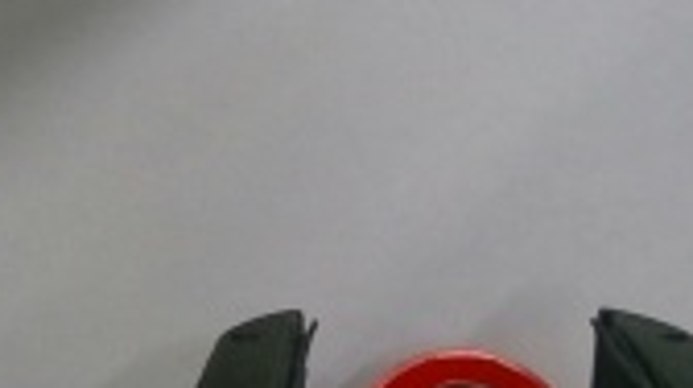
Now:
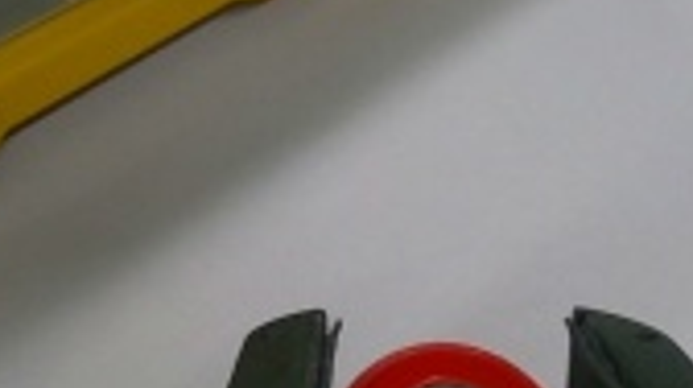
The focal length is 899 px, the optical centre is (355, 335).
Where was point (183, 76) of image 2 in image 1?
out of view
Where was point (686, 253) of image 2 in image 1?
out of view
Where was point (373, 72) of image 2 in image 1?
out of view
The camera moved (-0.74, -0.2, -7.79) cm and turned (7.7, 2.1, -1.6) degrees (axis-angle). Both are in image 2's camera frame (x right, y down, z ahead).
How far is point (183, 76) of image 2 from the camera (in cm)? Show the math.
Match in image 1: out of view, so can't triangulate
Depth by eye ~ 25.1 cm
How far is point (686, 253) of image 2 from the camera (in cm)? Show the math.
Match in image 1: out of view, so can't triangulate
Depth by eye ~ 22.6 cm
